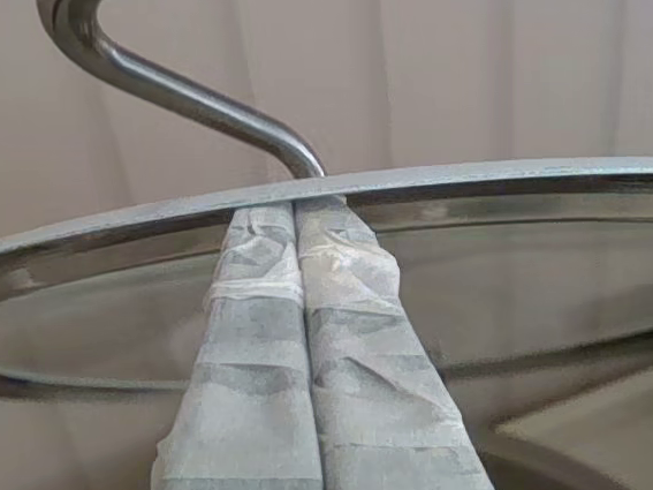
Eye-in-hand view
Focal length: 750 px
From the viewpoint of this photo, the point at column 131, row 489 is 48 cm away.
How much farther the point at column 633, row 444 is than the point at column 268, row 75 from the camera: 18 cm.
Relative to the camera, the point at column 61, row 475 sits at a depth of 45 cm.
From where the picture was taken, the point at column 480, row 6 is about 41 cm away.
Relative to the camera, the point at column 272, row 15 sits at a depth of 37 cm.
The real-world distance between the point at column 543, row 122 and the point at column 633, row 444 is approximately 25 cm.
